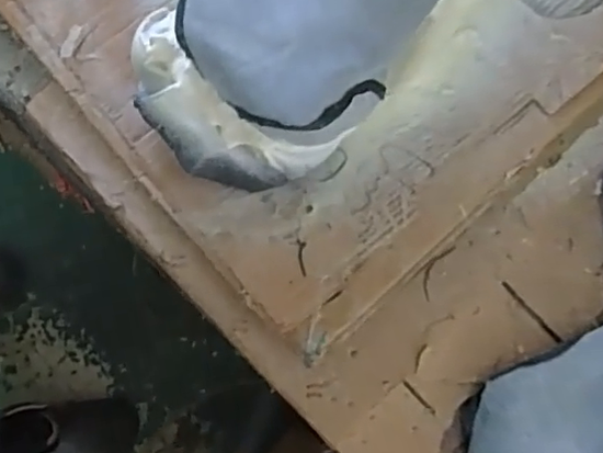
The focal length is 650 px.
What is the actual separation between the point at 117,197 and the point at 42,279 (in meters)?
0.754

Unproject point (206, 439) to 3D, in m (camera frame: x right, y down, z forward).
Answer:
(-0.201, 0.437, 1.333)

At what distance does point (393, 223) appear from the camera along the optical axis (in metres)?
0.675

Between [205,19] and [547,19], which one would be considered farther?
[547,19]

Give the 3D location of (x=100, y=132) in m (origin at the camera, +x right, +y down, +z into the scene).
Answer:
(-0.210, -0.098, 0.648)

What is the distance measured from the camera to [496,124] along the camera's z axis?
716 mm

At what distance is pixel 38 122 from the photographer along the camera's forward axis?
67.1cm

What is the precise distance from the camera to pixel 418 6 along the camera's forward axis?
0.630 m

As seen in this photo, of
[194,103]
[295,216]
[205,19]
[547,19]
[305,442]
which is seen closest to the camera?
[205,19]

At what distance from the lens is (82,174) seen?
667mm

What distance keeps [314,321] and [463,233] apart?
178 mm

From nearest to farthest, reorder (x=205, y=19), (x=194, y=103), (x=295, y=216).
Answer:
(x=205, y=19) < (x=194, y=103) < (x=295, y=216)

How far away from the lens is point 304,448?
1.260 metres

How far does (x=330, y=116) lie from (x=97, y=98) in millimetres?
265

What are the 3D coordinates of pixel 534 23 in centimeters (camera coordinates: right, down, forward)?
(23.9, -21.5, 73.9)

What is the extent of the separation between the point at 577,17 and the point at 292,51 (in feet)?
1.224

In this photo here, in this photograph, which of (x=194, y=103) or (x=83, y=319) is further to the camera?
(x=83, y=319)

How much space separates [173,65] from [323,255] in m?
0.235

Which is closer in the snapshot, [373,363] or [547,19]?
[373,363]

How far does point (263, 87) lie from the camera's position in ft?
1.726

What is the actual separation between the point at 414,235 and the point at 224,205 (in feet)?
0.632

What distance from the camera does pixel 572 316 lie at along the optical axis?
28.55 inches

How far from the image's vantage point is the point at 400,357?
0.679 meters
